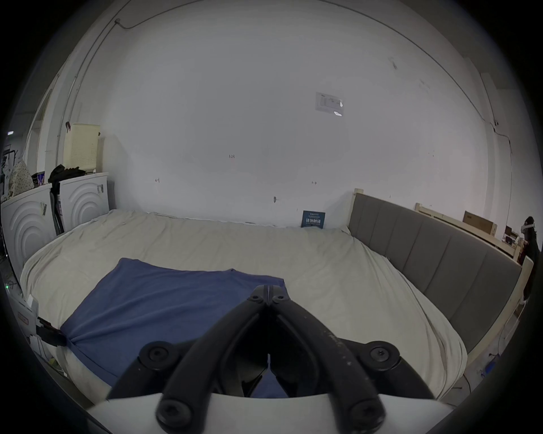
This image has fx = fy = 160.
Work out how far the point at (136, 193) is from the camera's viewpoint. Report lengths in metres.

The depth is 1.095 m.

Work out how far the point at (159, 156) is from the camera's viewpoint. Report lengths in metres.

The depth is 1.029 m.

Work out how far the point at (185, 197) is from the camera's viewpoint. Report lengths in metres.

The depth is 1.127 m.

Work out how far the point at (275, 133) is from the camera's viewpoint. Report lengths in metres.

The depth is 1.032 m.

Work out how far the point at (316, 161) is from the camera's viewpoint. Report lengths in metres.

The depth is 1.093 m.

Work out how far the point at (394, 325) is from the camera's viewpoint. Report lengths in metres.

The depth is 0.309 m.

